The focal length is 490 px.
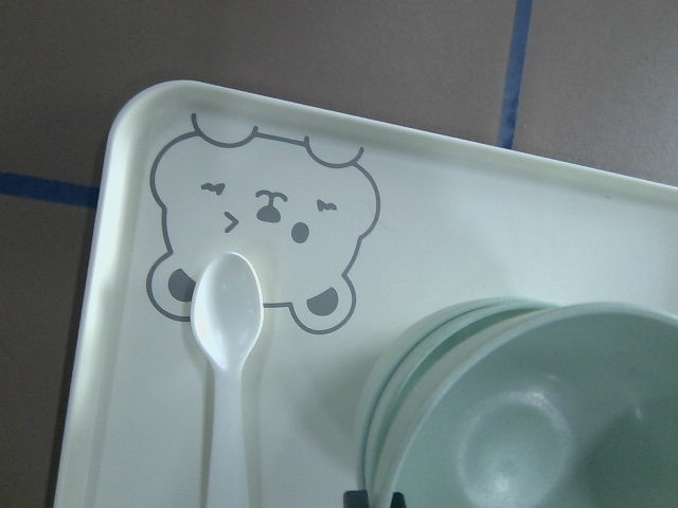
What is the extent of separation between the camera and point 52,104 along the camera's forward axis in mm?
216

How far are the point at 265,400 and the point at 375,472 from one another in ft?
0.290

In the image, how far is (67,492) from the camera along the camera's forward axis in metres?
0.216

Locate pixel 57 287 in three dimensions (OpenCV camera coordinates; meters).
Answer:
(-0.124, 0.013, 0.217)

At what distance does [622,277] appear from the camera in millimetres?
297

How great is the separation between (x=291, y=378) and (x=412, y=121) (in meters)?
0.147

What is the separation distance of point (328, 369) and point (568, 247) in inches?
6.15

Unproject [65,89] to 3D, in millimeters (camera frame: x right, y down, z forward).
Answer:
(-121, -74, 217)

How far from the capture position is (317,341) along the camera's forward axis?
25.0cm

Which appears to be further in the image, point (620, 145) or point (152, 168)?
point (620, 145)

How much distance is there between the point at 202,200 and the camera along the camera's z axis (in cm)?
23.3

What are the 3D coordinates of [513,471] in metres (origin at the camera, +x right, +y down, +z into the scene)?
(0.076, 0.094, 0.215)

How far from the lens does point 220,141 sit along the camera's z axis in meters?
0.234

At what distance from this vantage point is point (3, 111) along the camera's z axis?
21.1 centimetres

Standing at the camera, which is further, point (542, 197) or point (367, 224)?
point (542, 197)

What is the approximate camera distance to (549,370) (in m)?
0.206

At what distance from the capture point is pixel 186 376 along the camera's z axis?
233 millimetres

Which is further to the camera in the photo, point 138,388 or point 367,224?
point 367,224

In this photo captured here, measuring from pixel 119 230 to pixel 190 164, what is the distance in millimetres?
44

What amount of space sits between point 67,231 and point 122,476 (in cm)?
11.5

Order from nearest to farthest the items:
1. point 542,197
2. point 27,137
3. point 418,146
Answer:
point 27,137
point 418,146
point 542,197

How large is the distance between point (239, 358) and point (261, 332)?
0.018 metres

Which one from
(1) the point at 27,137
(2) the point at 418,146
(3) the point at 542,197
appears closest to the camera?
(1) the point at 27,137
